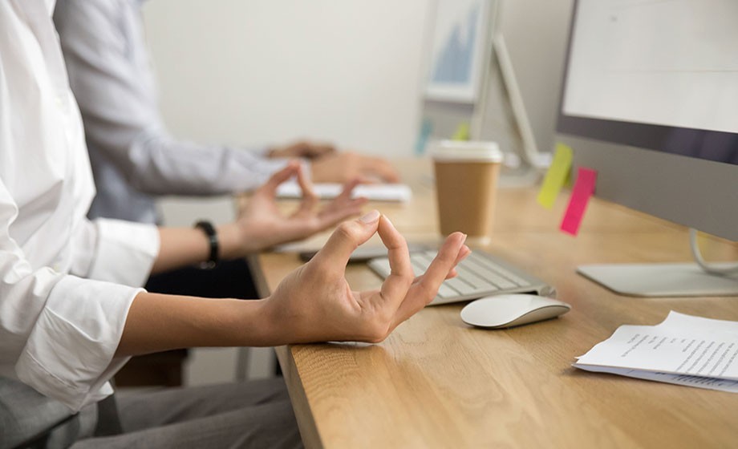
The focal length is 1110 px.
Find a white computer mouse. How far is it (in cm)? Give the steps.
Position in the image: (512, 310)
Edge pixels: (461, 314), (570, 305)
Size in the image = √((570 - 461)² + (314 - 305)²) = 109 px
Real size ≈ 10.6 cm
Depth = focal length · real size / size in the image = 1110 · 10.6 / 109 = 107.9 cm
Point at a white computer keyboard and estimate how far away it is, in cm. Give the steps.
Position in the image: (473, 277)
Edge pixels: (369, 265), (555, 289)
Size in the image = √((555 - 369)² + (289 - 265)²) = 188 px
Real size ≈ 19.8 cm
Depth = focal length · real size / size in the image = 1110 · 19.8 / 188 = 116.9 cm
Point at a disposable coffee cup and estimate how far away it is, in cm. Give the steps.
Position in the image: (466, 187)
Edge pixels: (464, 141), (470, 241)
Size in the image = √((470 - 464)² + (241 - 141)²) = 100 px
Real size ≈ 12.7 cm
Depth = focal length · real size / size in the image = 1110 · 12.7 / 100 = 141.0 cm
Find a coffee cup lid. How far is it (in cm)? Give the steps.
Position in the image: (466, 151)
Edge pixels: (431, 151), (501, 152)
Size in the image = √((501 - 431)² + (152 - 151)²) = 70 px
Real size ≈ 8.8 cm
Depth = focal length · real size / size in the image = 1110 · 8.8 / 70 = 139.5 cm
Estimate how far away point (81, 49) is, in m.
1.714
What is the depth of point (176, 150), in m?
1.790
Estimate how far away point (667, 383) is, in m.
0.952
